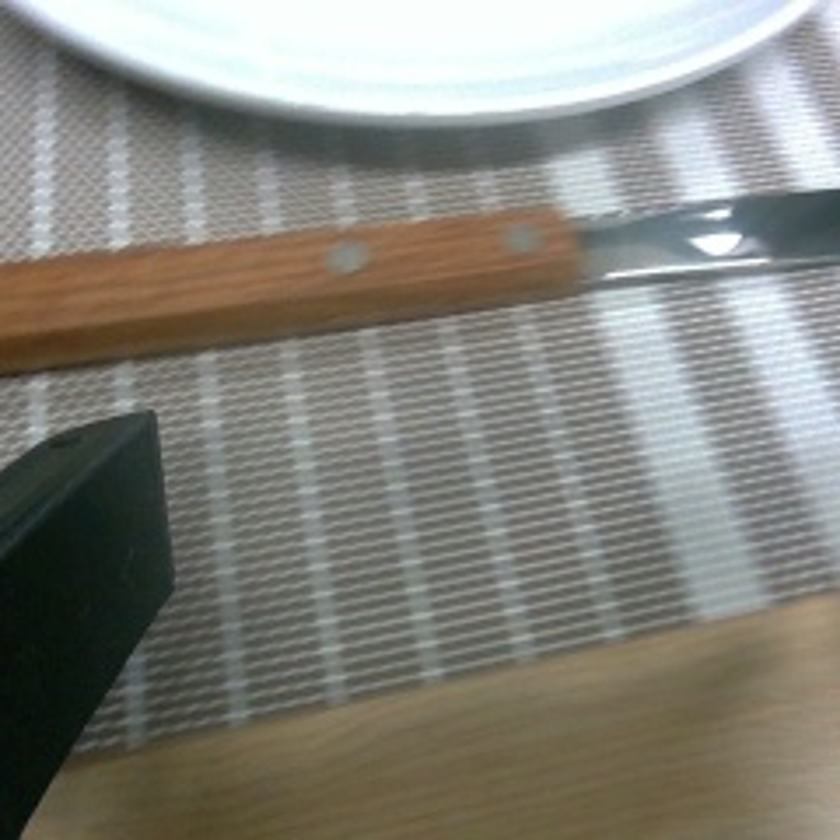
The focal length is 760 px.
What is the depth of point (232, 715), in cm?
9.8
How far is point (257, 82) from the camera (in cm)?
12.0
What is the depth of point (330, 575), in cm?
10.7
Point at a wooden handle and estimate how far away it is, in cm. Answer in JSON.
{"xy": [236, 292], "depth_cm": 11.3}
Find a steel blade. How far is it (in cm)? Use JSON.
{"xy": [827, 222], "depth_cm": 13.3}
